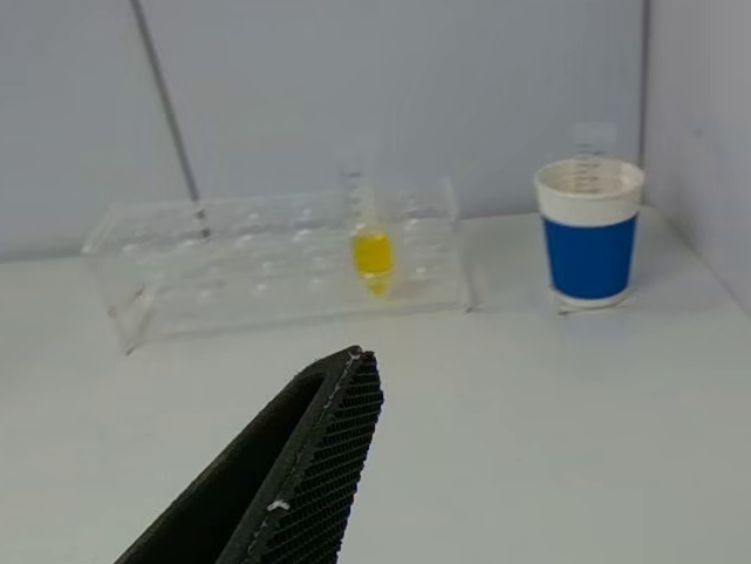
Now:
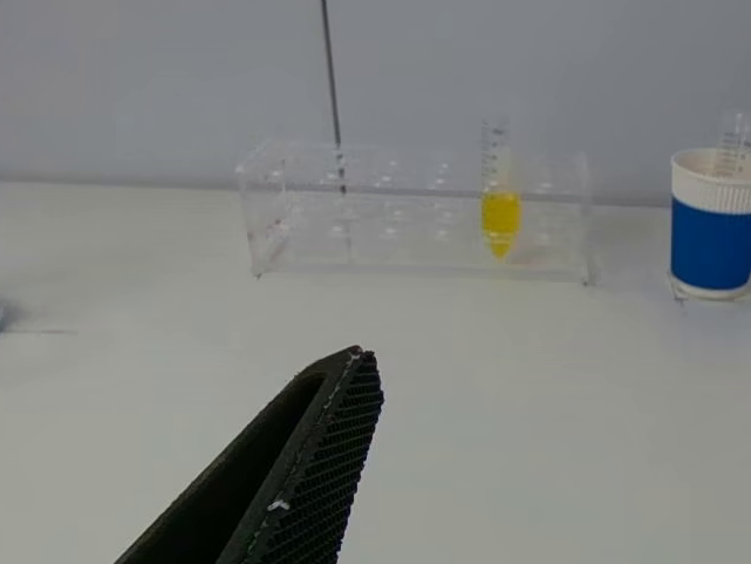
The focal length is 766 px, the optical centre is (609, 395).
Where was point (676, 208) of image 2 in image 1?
[548, 226]
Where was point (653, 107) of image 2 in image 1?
[512, 115]
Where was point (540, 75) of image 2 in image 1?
[392, 98]
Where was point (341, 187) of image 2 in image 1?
[202, 250]
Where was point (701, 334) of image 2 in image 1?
[589, 348]
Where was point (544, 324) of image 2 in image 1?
[433, 362]
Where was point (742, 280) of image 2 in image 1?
[622, 286]
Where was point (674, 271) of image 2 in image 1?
[555, 285]
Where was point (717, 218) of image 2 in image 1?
[588, 232]
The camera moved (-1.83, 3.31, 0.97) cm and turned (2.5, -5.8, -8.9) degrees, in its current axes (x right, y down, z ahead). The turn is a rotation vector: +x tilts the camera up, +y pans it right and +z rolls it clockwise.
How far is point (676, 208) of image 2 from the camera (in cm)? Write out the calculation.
Same point in image 1: (548, 226)
Lens distortion: small
Corrected for the turn = (548, 226) rotated by (-2.5, 5.8, 8.9) degrees = (650, 259)
Parallax in y = 259 - 208 = 51 px
Pixels from centre = 259 - 395 = -136 px
Depth = (focal length * move down - pixels from centre * move ahead) / parallax = (766 * 3.31 - (-136) * 0.97) / 51 = (2535.46 - (-131.92)) / 51 = 2667.38 / 51 = 52.3 cm
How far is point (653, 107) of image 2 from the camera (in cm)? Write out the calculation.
Same point in image 1: (512, 115)
Lens distortion: small
Corrected for the turn = (512, 115) rotated by (-2.5, 5.8, 8.9) degrees = (632, 148)
Parallax in y = 148 - 107 = 41 px
Pixels from centre = 148 - 395 = -247 px
Depth = (focal length * move down - pixels from centre * move ahead) / parallax = (766 * 3.31 - (-247) * 0.97) / 41 = (2535.46 - (-239.59)) / 41 = 2775.05 / 41 = 67.7 cm
